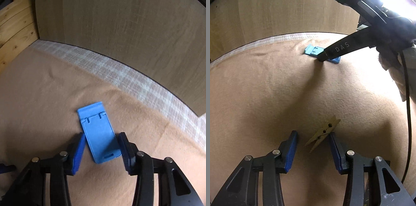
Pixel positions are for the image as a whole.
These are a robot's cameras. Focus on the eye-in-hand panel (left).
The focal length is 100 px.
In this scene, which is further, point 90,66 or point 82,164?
point 90,66

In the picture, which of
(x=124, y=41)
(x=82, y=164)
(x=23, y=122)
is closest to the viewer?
(x=82, y=164)

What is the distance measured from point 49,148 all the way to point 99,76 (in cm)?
14.9

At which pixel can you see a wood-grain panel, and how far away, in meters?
(132, 39), 0.151 meters

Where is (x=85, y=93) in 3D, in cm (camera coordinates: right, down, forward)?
(-2.9, -1.5, 15.7)

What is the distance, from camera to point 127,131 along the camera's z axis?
0.13 meters

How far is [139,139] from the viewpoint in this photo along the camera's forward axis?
0.411 feet

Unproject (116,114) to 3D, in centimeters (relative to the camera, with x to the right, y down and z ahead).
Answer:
(1.9, 1.7, 14.2)

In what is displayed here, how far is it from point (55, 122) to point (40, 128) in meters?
0.03

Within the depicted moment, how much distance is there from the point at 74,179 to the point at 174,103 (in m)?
0.22

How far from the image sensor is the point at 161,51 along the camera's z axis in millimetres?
134

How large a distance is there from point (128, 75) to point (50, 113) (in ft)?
0.51

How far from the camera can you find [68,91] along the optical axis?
6.27 inches

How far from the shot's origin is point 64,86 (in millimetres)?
164

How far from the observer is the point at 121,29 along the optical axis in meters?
0.15

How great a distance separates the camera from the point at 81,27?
183mm

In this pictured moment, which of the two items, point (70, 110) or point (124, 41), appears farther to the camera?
point (124, 41)

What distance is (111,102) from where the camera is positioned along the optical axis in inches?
5.90
